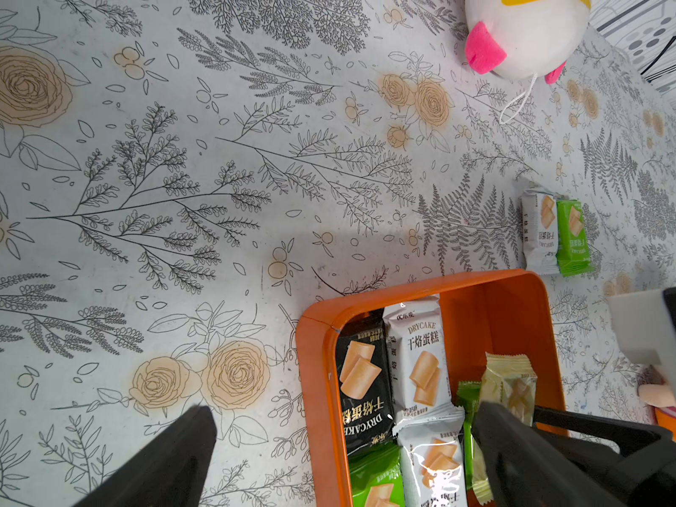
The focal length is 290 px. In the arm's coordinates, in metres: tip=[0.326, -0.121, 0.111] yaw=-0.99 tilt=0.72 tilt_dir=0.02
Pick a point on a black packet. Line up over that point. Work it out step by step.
Black packet: at (367, 414)
Going straight down, the gripper lands at: (274, 356)
Error right in the picture ≈ 0.050 m
Error up in the picture ≈ -0.031 m
Picture right, in the arm's axes = (cos(yaw), sin(yaw)) = (cos(-0.99), sin(-0.99)) = (0.549, -0.836)
Picture up, in the arm's axes = (-sin(yaw), cos(yaw)) = (0.836, 0.549)
Move = error right × picture right + error up × picture up = 0.050 × (0.549, -0.836) + (-0.031) × (0.836, 0.549) = (0.002, -0.059) m
Goal = tip + move = (0.326, -0.121) + (0.002, -0.059) = (0.328, -0.180) m
Length of the move = √(0.002² + (-0.059)²) = 0.059 m
Already lined up (within 0.02 m)? 0.059 ≥ 0.02, so no
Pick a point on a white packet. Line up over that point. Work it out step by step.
White packet: at (415, 336)
Going straight down, the gripper lands at: (274, 356)
Error right in the picture ≈ 0.087 m
Error up in the picture ≈ 0.011 m
Picture right, in the arm's axes = (cos(yaw), sin(yaw)) = (cos(-0.99), sin(-0.99)) = (0.549, -0.836)
Picture up, in the arm's axes = (-sin(yaw), cos(yaw)) = (0.836, 0.549)
Move = error right × picture right + error up × picture up = 0.087 × (0.549, -0.836) + 0.011 × (0.836, 0.549) = (0.057, -0.067) m
Goal = tip + move = (0.326, -0.121) + (0.057, -0.067) = (0.383, -0.188) m
Length of the move = √(0.057² + (-0.067)²) = 0.088 m
Already lined up (within 0.02 m)? 0.088 ≥ 0.02, so no
